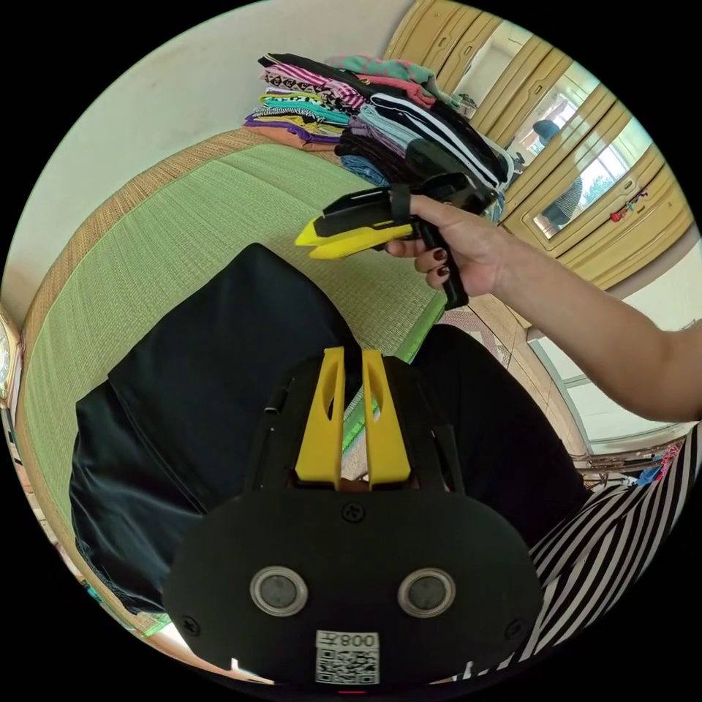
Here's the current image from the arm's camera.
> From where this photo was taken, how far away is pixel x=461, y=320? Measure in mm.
1291 mm
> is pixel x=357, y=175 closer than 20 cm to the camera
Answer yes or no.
no
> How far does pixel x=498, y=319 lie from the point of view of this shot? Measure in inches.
55.5 in
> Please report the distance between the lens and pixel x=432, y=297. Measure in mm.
356 mm
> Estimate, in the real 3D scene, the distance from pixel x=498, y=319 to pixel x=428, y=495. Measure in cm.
180.6 cm
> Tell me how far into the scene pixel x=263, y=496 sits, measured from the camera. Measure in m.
0.050 m
